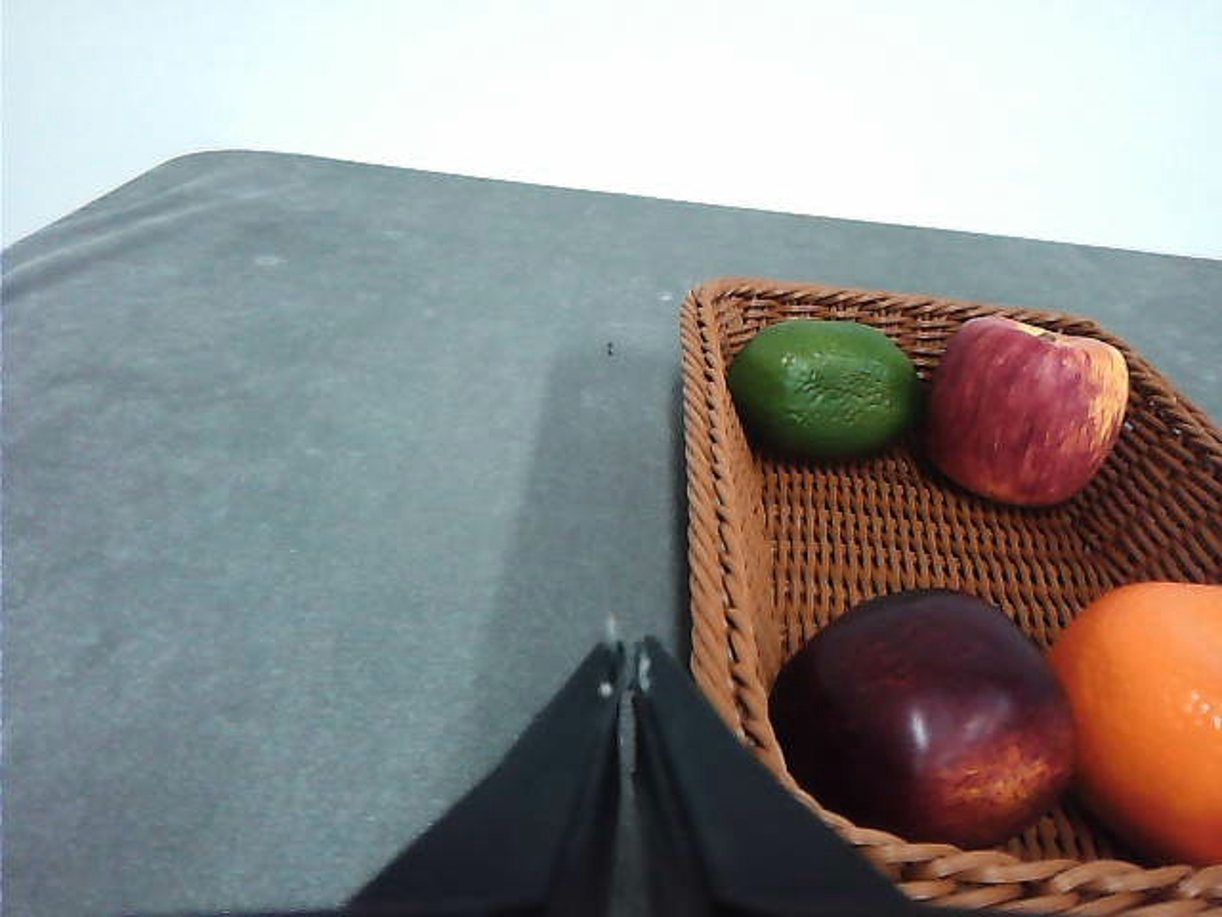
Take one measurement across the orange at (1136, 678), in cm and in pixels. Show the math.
Physical size ≈ 6.6 cm
Opposite edges: (1136, 585), (1136, 843)
Size in pixels = 843 − 585 = 258 px
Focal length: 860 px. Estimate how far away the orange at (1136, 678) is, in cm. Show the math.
Depth = focal length × physical size / size in pixels = 860 × 6.6 / 258 = 22.0 cm
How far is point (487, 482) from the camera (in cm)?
35.5
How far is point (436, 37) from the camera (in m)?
0.663
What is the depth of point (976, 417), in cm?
33.2
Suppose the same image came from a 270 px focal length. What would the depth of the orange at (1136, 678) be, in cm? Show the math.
Depth = focal length × physical size / size in pixels = 270 × 6.6 / 258 = 6.9 cm
